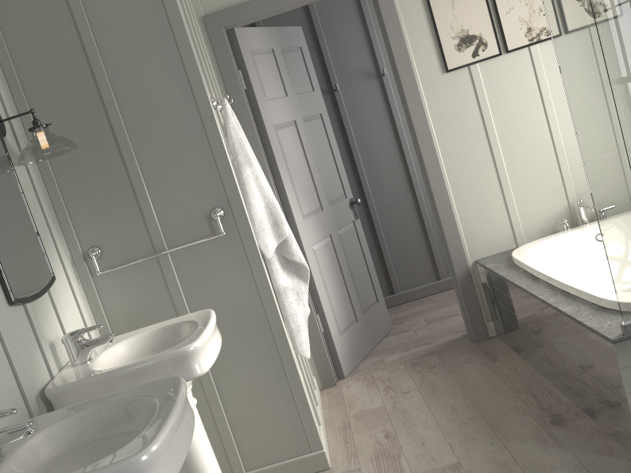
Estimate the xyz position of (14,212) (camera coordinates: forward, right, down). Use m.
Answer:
(2.43, -1.06, -0.09)

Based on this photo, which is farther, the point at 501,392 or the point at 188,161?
the point at 501,392

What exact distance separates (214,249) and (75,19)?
3.53 feet

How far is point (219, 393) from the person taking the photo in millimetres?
3023

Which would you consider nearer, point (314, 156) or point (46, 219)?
point (46, 219)

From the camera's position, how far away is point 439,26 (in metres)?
3.86

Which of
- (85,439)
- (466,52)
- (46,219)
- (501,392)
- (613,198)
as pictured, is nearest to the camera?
(85,439)

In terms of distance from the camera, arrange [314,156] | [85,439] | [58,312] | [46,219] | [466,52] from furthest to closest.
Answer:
[314,156] → [466,52] → [46,219] → [58,312] → [85,439]

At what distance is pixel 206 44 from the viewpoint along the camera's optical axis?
3824mm

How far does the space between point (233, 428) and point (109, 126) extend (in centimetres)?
140

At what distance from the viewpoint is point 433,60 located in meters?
3.90

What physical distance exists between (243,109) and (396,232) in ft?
6.23

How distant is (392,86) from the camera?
17.1 ft

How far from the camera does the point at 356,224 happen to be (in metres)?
4.68

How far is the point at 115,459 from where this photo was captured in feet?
4.64

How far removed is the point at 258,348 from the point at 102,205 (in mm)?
894

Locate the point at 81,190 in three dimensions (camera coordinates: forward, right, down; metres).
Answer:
(2.89, -0.97, -0.19)

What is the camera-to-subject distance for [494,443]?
2.88 metres

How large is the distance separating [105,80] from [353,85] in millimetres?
2654

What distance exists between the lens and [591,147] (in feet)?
7.25

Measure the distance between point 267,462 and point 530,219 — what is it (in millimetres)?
2041

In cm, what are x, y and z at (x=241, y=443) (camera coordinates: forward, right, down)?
(306, -32, 91)

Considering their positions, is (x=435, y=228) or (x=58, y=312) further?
(x=435, y=228)
